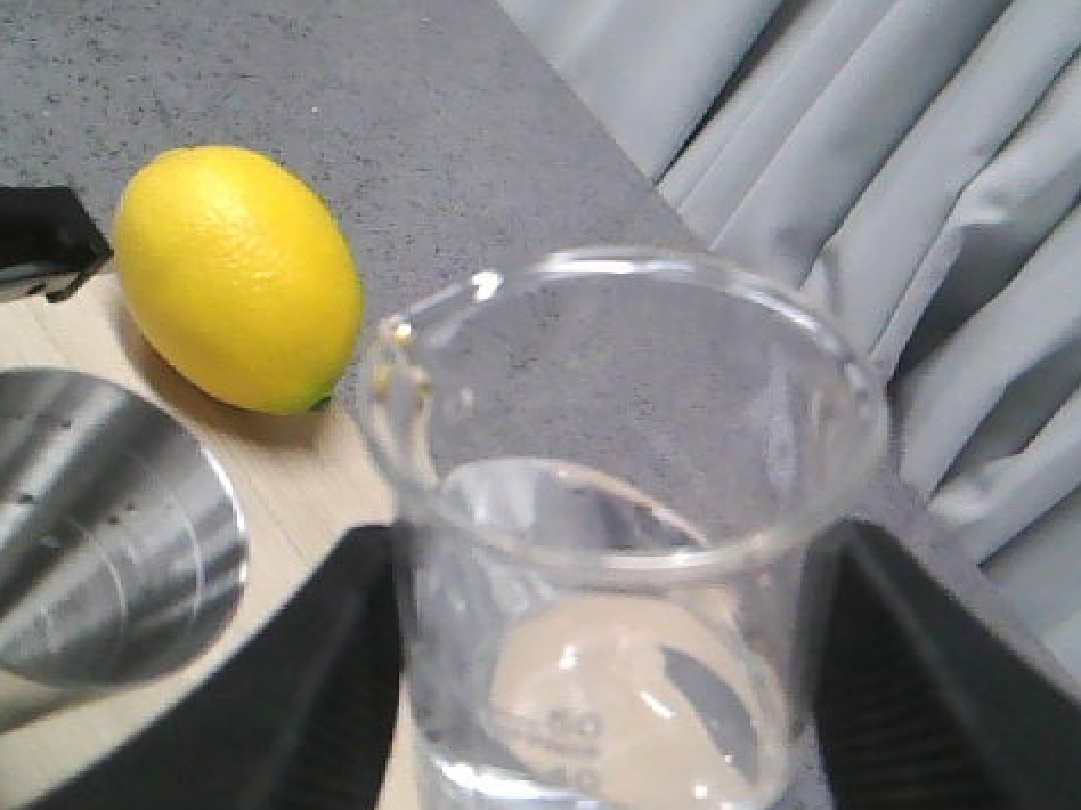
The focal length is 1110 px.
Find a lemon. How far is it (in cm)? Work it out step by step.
Position in the image: (238, 270)
Edge pixels: (126, 185), (347, 362)
Apparent size = sqrt((347 - 126)^2 + (362 - 185)^2) = 283 px
Physical size ≈ 8.0 cm
Distance = focal length * physical size / apparent size = 1110 * 8.0 / 283 = 31.4 cm
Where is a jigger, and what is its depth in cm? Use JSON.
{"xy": [64, 530], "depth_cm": 15.8}
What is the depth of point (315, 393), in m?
0.334
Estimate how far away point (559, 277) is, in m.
0.116
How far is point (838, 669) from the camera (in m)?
0.109
